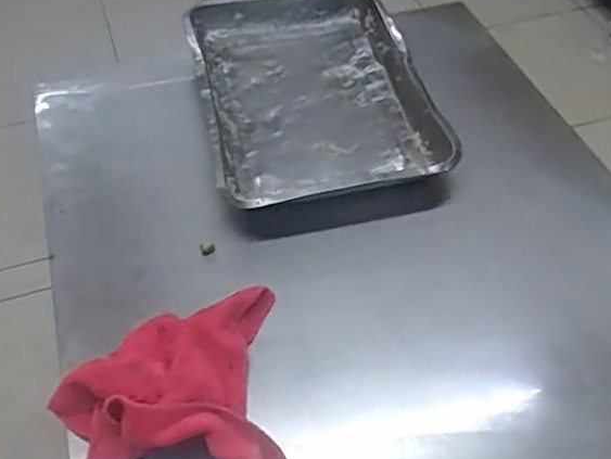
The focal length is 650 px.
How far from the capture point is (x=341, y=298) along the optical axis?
0.669m

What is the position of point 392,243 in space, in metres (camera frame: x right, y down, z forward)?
(0.094, 0.015, 0.701)

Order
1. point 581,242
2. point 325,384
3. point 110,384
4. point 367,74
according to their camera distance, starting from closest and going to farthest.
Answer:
point 110,384
point 325,384
point 581,242
point 367,74

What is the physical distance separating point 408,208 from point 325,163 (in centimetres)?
13.0

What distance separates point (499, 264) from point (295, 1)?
0.530 m

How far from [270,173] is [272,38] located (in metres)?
0.282

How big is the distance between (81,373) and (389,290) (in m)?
0.311

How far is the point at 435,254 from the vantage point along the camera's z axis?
0.694 m

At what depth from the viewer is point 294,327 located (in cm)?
65.0

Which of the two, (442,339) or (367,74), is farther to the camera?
(367,74)

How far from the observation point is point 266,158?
82.1 centimetres

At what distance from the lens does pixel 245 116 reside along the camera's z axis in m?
0.861

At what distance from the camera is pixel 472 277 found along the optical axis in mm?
685

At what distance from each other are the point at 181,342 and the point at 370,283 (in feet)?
0.678

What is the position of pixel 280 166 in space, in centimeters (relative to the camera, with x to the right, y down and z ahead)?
(-3.1, -7.8, 80.7)

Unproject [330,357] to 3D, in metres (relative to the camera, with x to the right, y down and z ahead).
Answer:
(0.025, 0.127, 0.639)

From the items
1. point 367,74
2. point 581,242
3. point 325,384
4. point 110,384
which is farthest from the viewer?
point 367,74

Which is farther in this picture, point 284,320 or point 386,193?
point 386,193

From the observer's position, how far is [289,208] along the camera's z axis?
0.707 metres

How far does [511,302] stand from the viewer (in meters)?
0.673

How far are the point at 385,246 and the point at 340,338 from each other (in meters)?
0.116

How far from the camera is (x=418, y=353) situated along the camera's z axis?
645mm

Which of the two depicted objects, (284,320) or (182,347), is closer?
(182,347)
